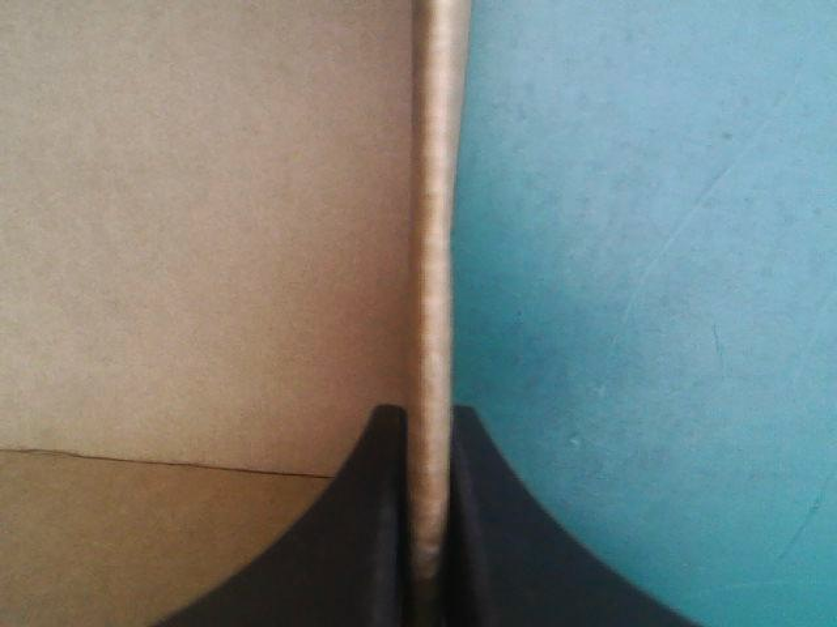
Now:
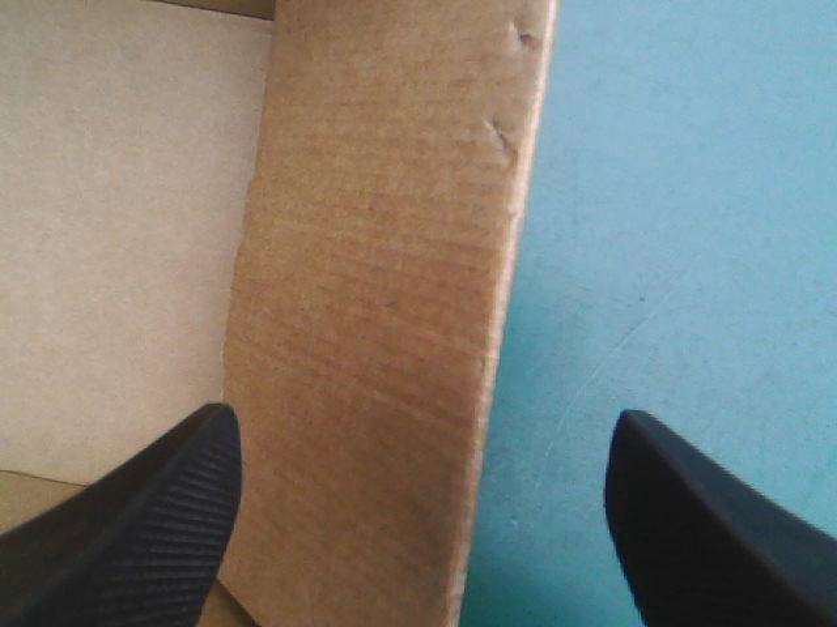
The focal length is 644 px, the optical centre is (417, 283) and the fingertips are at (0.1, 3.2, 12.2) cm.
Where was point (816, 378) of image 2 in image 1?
out of view
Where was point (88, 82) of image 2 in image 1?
out of view
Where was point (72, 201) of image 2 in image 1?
out of view
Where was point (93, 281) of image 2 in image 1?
out of view
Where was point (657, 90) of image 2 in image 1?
out of view
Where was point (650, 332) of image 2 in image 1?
[741, 180]
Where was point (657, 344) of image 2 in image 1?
[751, 194]
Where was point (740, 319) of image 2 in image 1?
out of view
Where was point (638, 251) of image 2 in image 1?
[719, 70]
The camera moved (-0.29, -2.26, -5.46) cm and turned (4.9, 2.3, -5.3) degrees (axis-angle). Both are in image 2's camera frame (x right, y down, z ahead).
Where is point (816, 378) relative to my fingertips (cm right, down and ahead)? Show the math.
Match in image 1: out of view, so can't triangulate
Estimated depth ≈ 23.2 cm
Right of the camera ≈ 14.2 cm
Down from the camera ≈ 3.4 cm
From the fingertips = (right, down, depth) − fingertips = (14.2, 3.4, 23.2) − (0.1, 3.2, 12.2) = (14.1, 0.2, 11.0) cm
If I closed now, would that point be between the fingertips? no
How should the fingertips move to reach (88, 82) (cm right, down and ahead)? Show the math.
Match in image 1: out of view, so can't triangulate
Estimated depth ≈ 23.7 cm
Right of the camera ≈ -11.9 cm
Down from the camera ≈ -7.3 cm
From the fingertips = (right, down, depth) − fingertips = (-11.9, -7.3, 23.7) − (0.1, 3.2, 12.2) = (-12.0, -10.5, 11.5) cm
If I closed now, would that point be between the fingertips? no
